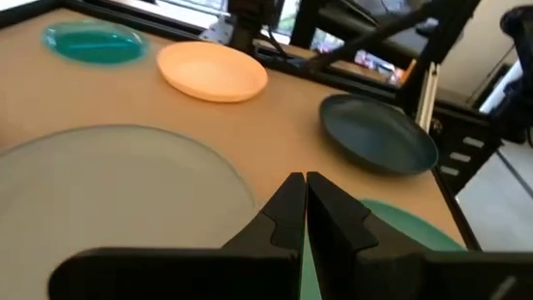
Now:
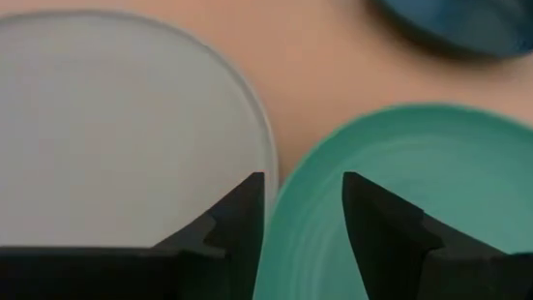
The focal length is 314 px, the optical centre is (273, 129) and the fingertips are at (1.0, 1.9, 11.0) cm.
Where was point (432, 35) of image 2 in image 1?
[361, 158]
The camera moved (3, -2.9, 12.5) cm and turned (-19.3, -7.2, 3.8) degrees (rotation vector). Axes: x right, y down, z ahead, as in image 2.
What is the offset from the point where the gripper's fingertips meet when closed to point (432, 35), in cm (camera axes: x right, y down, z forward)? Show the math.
In image 1: (361, 158)
Lens distortion: small, but the parallax is too slight for a reliable depth
Estimated depth ~ 27.1 cm
Right of the camera ~ 13.9 cm
Down from the camera ~ -8.2 cm
From the fingertips = (right, down, depth) - fingertips = (13.9, -8.2, 27.1) - (1.0, 1.9, 11.0) = (12.9, -10.1, 16.1) cm
Would closing now pinch that exact spot? no
